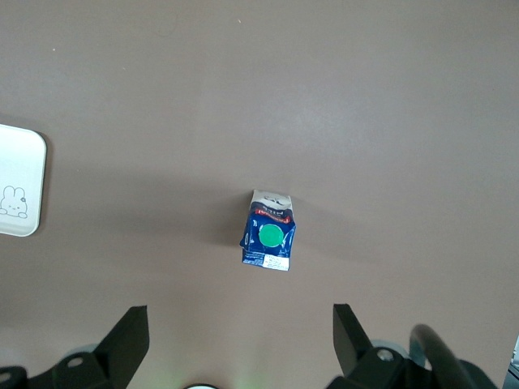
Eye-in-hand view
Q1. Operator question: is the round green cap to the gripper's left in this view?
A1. no

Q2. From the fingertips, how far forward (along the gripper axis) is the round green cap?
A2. The approach-axis offset between the TCP and the round green cap is 27.6 centimeters.

